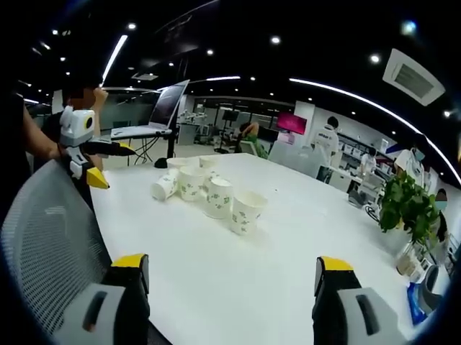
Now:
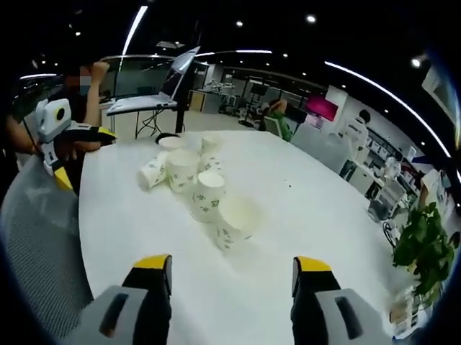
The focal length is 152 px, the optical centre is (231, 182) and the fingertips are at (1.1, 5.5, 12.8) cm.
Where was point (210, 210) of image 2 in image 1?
[223, 206]
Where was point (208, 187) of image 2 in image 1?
[221, 187]
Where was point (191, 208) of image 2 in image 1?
[206, 210]
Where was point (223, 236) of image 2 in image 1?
[240, 219]
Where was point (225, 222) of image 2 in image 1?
[242, 204]
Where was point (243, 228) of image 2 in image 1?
[255, 205]
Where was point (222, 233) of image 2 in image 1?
[240, 216]
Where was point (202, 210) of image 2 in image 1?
[216, 208]
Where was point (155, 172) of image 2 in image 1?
[169, 184]
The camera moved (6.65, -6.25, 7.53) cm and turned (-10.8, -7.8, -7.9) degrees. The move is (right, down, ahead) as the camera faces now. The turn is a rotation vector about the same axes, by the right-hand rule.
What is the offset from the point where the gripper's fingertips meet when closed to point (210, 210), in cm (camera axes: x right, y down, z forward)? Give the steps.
Same point in image 1: (223, 206)
Lens distortion: small
Corrected for the turn = (223, 206) rotated by (10.8, 7.8, 7.9) degrees = (242, 177)
Disparity in y = 177 - 210 = -33 px
Pixels from centre = 177 - 182 = -5 px
Depth = (focal length * move down - pixels from centre * move ahead) / disparity = (152 * (-6.25) - (-5) * 7.53) / (-33) = (-950 - (-37.65)) / (-33) = -912.35 / (-33) = 27.6 cm
Right of the camera = (x - centre x) * depth / focal length = (210 - 231) * 27.6 / 152 = -3.8 cm
Down from the camera = (y - centre y) * depth / focal length = (210 - 182) * 27.6 / 152 = 5.1 cm
From the fingertips = (right, down, depth) - fingertips = (-3.8, 5.1, 27.6) - (1.1, 5.5, 12.8) = (-4.9, -0.4, 14.8) cm
Between the fingers? no
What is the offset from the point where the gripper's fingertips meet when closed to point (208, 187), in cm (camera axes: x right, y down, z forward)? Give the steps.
Same point in image 1: (221, 187)
Lens distortion: small
Corrected for the turn = (221, 187) rotated by (10.8, 7.8, 7.9) degrees = (243, 158)
Disparity in x = 243 - 208 = 35 px
Pixels from centre = 243 - 231 = 12 px
Depth = (focal length * move right - pixels from centre * move ahead) / disparity = (152 * 6.65 - 12 * 7.53) / 35 = (1010.8 - 90.36) / 35 = 920.44 / 35 = 26.3 cm
Right of the camera = (x - centre x) * depth / focal length = (208 - 231) * 26.3 / 152 = -4.0 cm
Down from the camera = (y - centre y) * depth / focal length = (187 - 182) * 26.3 / 152 = 0.9 cm
From the fingertips = (right, down, depth) - fingertips = (-4.0, 0.9, 26.3) - (1.1, 5.5, 12.8) = (-5.1, -4.6, 13.5) cm
Between the fingers? no
